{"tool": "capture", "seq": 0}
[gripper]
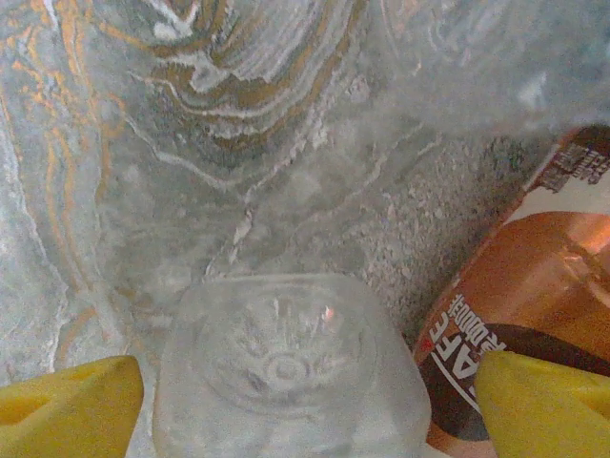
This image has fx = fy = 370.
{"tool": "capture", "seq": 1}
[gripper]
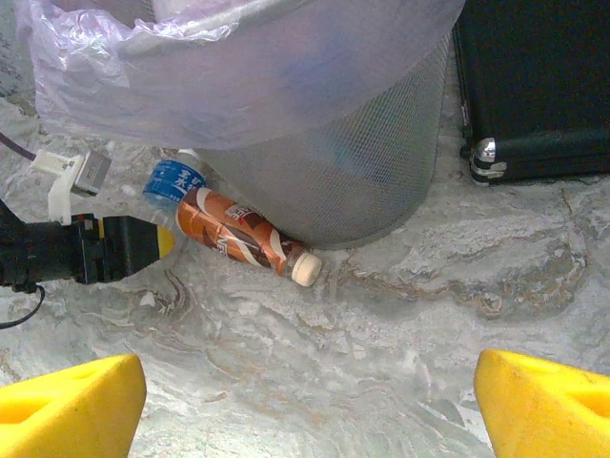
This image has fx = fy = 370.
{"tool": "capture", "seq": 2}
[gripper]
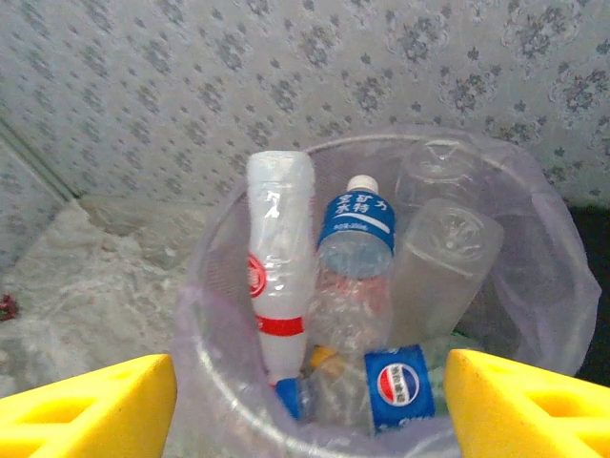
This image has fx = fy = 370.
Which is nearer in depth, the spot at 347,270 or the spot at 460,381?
The spot at 460,381 is closest.
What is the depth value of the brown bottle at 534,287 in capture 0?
3.4 inches or so.
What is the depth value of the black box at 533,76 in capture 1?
The black box at 533,76 in capture 1 sits about 13.4 inches away.
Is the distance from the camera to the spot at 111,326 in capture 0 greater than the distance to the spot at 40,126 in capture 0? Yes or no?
Yes.
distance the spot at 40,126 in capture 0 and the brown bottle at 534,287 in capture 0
That's roughly 4.6 inches.
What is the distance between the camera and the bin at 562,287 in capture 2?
Roughly 8.5 inches.
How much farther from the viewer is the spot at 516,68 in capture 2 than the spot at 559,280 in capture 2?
The spot at 516,68 in capture 2 is 6.8 inches farther back.
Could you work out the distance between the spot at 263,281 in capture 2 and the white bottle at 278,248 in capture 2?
About 1.1 inches, straight-line.
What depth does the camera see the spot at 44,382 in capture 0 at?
The spot at 44,382 in capture 0 sits about 3.0 inches away.
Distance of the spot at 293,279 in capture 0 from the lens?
4.6 inches, roughly.
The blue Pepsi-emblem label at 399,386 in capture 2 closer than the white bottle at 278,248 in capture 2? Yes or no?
Yes.
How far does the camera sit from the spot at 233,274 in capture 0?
I'd estimate 4.3 inches.
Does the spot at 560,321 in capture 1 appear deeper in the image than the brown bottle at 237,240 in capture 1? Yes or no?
No.
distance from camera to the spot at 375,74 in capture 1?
Estimated at 7.2 inches.
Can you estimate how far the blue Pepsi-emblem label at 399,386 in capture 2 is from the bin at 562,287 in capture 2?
About 4.6 inches, straight-line.
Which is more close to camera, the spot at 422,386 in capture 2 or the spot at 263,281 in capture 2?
Going with the spot at 422,386 in capture 2.
